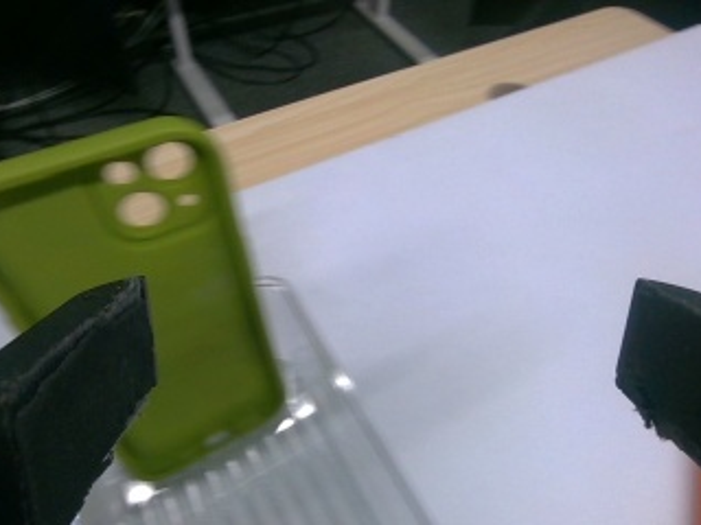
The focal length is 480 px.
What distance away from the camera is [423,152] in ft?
1.172

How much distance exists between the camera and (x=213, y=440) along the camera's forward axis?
0.221 metres

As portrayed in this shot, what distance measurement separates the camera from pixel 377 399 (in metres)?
0.247

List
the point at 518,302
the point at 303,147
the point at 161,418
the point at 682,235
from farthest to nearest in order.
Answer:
1. the point at 303,147
2. the point at 682,235
3. the point at 518,302
4. the point at 161,418

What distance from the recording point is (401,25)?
1826 mm

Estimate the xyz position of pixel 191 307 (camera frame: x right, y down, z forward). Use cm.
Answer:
(-5.5, 1.6, 16.4)

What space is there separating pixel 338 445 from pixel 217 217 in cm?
13.7

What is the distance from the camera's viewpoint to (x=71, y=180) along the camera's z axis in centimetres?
12.5

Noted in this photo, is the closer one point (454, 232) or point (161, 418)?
point (161, 418)

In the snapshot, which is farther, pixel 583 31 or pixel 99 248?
pixel 583 31

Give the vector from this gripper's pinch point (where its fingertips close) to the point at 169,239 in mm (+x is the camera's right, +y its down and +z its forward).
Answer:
(-64, -15, 32)

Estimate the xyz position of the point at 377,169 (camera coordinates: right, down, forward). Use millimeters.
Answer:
(20, -67, 343)

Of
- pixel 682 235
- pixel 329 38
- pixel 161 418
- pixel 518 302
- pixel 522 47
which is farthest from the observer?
pixel 329 38

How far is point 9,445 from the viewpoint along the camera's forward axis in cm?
5.2

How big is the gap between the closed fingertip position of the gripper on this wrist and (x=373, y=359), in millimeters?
152

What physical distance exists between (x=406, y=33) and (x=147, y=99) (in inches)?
37.76

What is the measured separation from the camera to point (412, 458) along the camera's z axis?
0.231m

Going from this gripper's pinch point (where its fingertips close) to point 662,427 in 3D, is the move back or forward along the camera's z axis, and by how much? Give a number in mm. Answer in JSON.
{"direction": "back", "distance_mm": 35}

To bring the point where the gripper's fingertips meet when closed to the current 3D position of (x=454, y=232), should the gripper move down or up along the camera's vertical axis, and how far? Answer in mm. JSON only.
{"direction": "up", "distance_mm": 27}

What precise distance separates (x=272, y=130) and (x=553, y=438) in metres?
0.304

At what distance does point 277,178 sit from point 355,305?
0.137 meters

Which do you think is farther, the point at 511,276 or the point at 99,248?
the point at 511,276

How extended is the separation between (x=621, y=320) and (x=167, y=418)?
0.254 m

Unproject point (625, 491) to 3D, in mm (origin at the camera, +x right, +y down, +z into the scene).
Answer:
(131, 110, 227)

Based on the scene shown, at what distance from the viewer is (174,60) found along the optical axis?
5.373 feet

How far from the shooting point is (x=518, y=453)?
234 mm

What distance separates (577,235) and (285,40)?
1.662 meters
